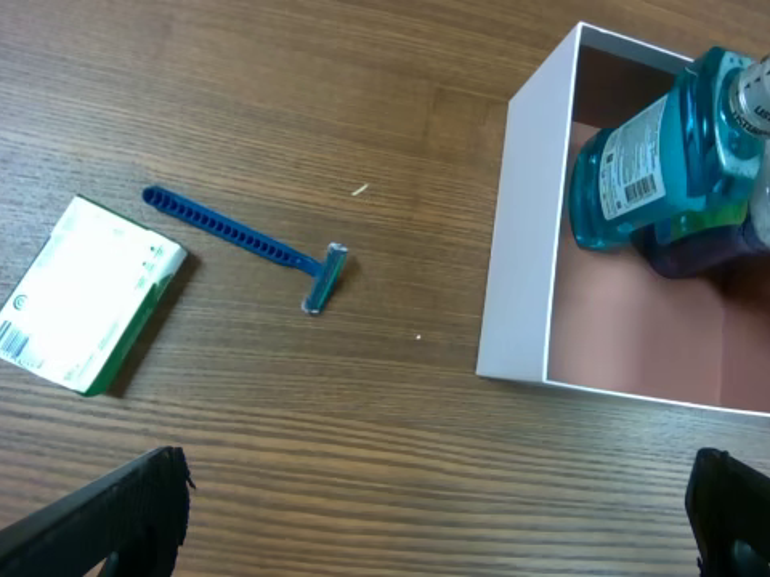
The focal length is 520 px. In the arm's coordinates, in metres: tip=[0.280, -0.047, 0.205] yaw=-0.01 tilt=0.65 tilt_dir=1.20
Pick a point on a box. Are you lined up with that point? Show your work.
Box: pixel (66, 326)
Where the gripper would land if it went straight down: (340, 399)
Offset right in the picture ≈ -0.135 m
Offset up in the picture ≈ 0.038 m
Picture right, in the arm's axes = (cos(yaw), sin(yaw)) = (cos(-0.01), sin(-0.01)) = (1.000, -0.010)
Picture up, in the arm's axes = (-sin(yaw), cos(yaw)) = (0.010, 1.000)
Move = offset right · picture right + offset up · picture up = -0.135 · (1.000, -0.010) + 0.038 · (0.010, 1.000) = (-0.135, 0.039) m
Target = tip + move = (0.280, -0.047) + (-0.135, 0.039) = (0.145, -0.008) m
Distance to move = √((-0.135)² + 0.039²) = 0.141 m
Lined up (within 0.02 m)? 0.141 ≥ 0.02, so no
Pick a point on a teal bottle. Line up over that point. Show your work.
Teal bottle: pixel (669, 165)
Where the gripper would land if it went straight down: (340, 399)
Offset right in the picture ≈ 0.150 m
Offset up in the picture ≈ 0.120 m
Picture right, in the arm's axes = (cos(yaw), sin(yaw)) = (cos(-0.01), sin(-0.01)) = (1.000, -0.010)
Picture up, in the arm's axes = (-sin(yaw), cos(yaw)) = (0.010, 1.000)
Move = offset right · picture right + offset up · picture up = 0.150 · (1.000, -0.010) + 0.120 · (0.010, 1.000) = (0.151, 0.118) m
Target = tip + move = (0.280, -0.047) + (0.151, 0.118) = (0.431, 0.071) m
Distance to move = √(0.151² + 0.118²) = 0.192 m
Already lined up (within 0.02 m)? 0.192 ≥ 0.02, so no
